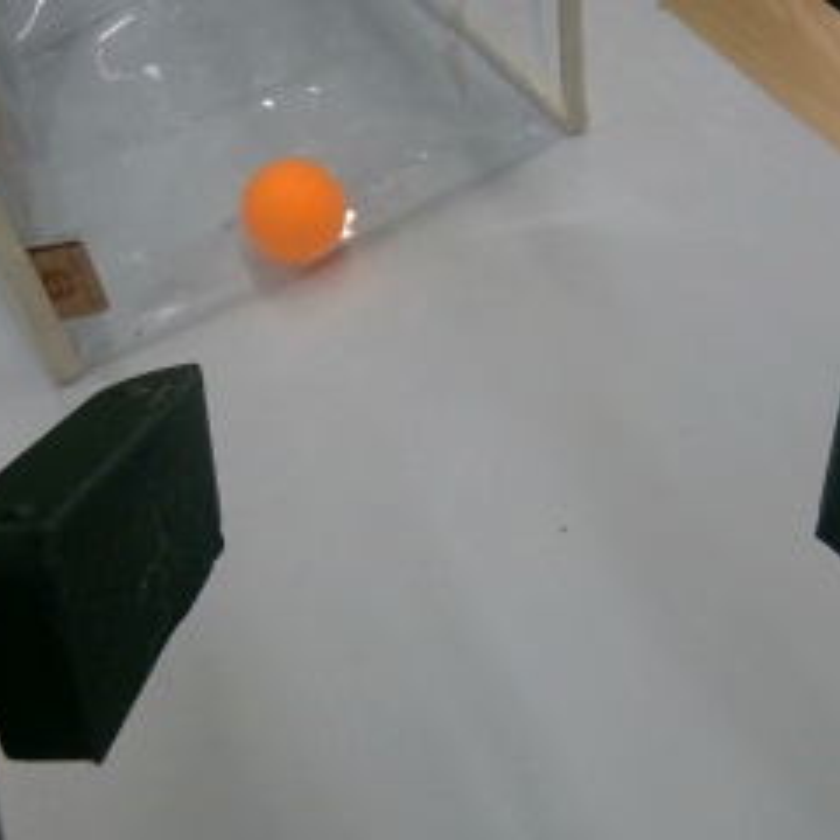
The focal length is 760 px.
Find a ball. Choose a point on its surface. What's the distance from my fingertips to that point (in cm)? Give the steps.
Where the fingertips would meet: pixel (527, 464), depth ≈ 11.2 cm
Ball: pixel (295, 211), depth ≈ 28.7 cm
Forward = object depth - fingertip depth = 28.7 - 11.2 = 17.5 cm
Right of the fingertips ≈ -7.4 cm
Down from the fingertips ≈ -8.5 cm
Distance = sqrt(forward^2 + right^2 + down^2) = sqrt(17.5^2 + (-7.4)^2 + (-8.5)^2) = 20.8 cm
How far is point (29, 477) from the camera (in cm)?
7.4
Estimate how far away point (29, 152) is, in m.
0.351
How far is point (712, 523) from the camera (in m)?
0.256
